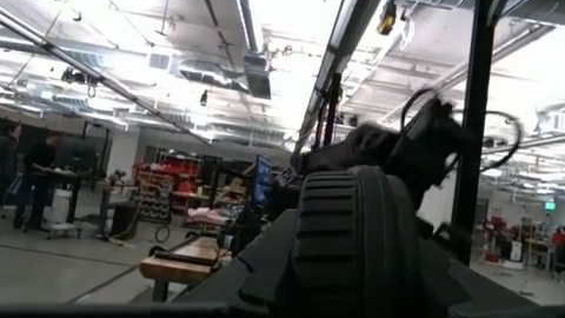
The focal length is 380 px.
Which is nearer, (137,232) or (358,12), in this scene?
(358,12)

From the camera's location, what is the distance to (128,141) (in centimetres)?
606.9

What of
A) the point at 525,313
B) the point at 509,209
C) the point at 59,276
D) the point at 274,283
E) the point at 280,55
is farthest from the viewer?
the point at 509,209

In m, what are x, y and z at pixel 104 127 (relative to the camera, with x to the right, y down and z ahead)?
(-2.684, -0.470, 5.899)

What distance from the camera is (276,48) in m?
4.673

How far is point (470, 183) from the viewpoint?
27.38 inches

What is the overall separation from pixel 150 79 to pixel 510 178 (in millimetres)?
5571

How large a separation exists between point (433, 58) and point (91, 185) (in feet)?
16.252

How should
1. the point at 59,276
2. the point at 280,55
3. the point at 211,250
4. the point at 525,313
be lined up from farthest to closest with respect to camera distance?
1. the point at 280,55
2. the point at 59,276
3. the point at 211,250
4. the point at 525,313

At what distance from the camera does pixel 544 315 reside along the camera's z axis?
36 millimetres

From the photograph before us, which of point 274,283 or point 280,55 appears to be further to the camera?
point 280,55

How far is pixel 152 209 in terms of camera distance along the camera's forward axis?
590.9 cm

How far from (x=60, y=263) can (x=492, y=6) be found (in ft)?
16.115

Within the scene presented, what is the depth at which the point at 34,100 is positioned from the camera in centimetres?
581.0

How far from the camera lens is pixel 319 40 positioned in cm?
435.2

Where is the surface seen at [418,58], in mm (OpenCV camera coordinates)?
(1599, -1182, 4399)

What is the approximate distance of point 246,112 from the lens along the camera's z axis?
6.006m

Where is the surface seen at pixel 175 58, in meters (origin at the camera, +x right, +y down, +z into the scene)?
(-1.487, -1.413, 5.452)

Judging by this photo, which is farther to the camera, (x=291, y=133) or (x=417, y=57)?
(x=291, y=133)

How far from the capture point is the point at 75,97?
5882 millimetres

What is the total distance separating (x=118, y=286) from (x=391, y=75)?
158.03 inches

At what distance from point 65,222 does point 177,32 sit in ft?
10.254

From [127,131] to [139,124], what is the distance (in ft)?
0.675
